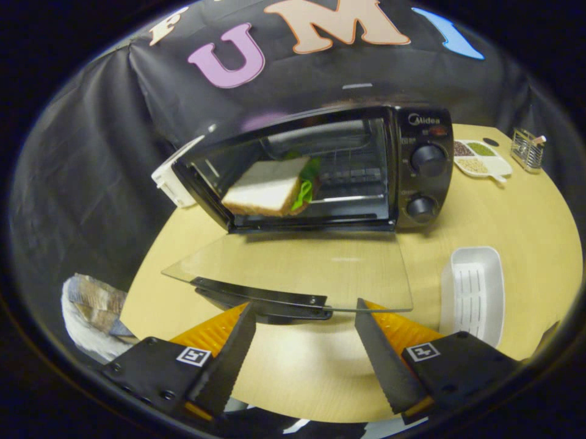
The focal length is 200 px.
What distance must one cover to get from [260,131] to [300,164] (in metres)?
0.087

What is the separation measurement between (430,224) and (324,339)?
222 mm

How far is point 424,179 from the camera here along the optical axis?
0.533 feet

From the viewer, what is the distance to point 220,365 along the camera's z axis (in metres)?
0.061

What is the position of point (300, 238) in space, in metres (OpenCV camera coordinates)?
(0.011, 0.033, 0.305)

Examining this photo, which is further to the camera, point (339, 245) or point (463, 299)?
point (339, 245)

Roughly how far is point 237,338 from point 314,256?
0.191m

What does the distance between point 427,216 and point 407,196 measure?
0.116 feet

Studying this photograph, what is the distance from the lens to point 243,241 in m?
0.347

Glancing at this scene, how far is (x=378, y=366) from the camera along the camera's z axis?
0.225ft

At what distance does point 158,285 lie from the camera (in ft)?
1.157

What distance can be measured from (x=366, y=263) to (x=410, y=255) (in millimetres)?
59

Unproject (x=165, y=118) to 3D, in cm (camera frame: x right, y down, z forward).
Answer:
(-55.1, -49.5, 61.1)

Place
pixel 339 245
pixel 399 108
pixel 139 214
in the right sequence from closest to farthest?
pixel 399 108
pixel 339 245
pixel 139 214

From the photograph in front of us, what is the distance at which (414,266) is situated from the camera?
0.206 m

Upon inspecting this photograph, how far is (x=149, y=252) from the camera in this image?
0.465 m

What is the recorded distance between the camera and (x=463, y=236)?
0.199 meters

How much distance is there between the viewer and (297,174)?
0.236 m

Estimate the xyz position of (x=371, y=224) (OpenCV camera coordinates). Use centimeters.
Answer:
(10.0, 0.7, 24.2)

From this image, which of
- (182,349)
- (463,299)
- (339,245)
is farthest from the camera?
(339,245)

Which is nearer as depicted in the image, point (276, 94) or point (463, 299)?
point (463, 299)

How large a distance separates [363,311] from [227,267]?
0.254 meters

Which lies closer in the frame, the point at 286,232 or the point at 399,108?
the point at 399,108
